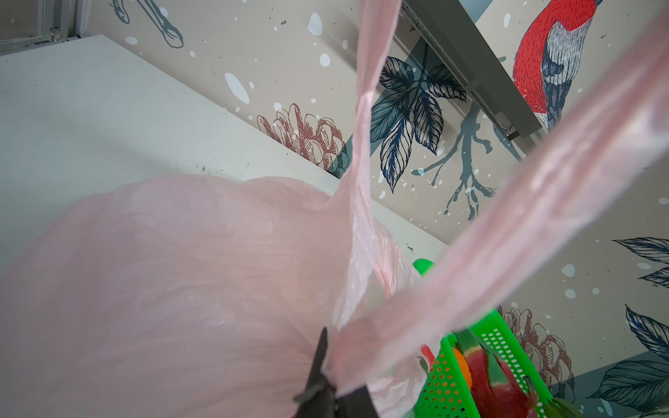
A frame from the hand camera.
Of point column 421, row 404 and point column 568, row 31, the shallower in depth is point column 421, row 404.
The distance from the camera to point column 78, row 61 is 0.348 meters.
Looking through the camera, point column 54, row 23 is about 0.393 meters away.
